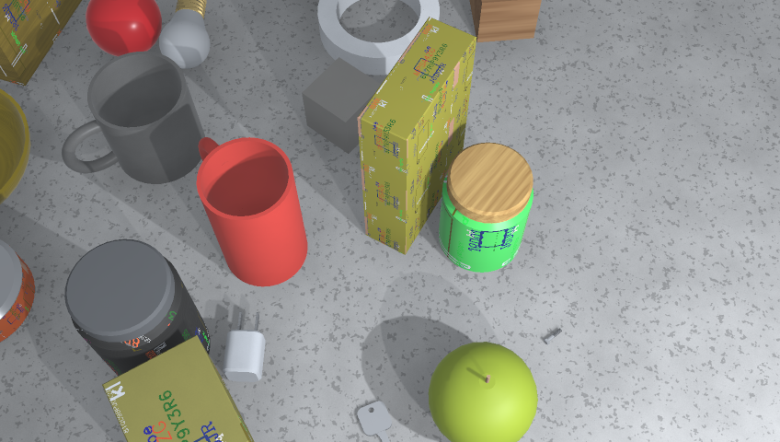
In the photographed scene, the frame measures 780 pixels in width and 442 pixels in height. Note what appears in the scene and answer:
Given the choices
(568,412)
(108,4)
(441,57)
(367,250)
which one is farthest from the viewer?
(108,4)

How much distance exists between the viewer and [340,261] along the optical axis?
2.238 ft

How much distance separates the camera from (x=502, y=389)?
563 millimetres

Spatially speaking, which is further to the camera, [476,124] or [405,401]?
[476,124]

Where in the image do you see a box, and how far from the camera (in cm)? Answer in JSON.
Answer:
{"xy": [414, 133], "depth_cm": 54.6}

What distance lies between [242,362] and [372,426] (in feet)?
0.340

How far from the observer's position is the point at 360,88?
0.704 m

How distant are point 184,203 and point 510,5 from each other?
1.063ft

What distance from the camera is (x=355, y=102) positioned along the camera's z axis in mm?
697

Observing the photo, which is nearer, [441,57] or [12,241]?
[441,57]

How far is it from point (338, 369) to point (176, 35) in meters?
0.321

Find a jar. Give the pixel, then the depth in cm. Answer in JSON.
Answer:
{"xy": [485, 206], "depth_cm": 59.6}

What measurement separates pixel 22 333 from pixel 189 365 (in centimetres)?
19.1

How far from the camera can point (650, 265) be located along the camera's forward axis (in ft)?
2.226

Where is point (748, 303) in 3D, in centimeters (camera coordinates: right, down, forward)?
(27.5, 6.3, 66.3)

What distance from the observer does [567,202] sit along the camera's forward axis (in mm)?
706

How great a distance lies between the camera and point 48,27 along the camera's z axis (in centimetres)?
77.3

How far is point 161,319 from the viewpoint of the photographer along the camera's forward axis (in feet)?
1.778

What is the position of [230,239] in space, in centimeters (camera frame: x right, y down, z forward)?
(-11.2, 1.3, 60.8)
